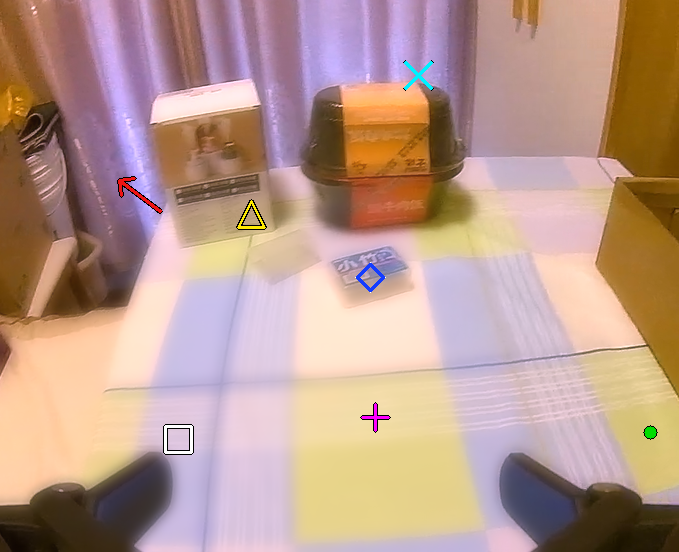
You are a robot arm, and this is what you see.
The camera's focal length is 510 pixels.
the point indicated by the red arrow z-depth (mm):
1677
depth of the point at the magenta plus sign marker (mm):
440
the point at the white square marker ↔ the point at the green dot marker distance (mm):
439
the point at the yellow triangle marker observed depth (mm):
663
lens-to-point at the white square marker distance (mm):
428
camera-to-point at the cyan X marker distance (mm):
1562
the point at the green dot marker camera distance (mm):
398
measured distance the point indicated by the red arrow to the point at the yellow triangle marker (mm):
1238
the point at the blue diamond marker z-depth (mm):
552
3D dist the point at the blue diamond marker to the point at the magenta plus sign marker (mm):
167
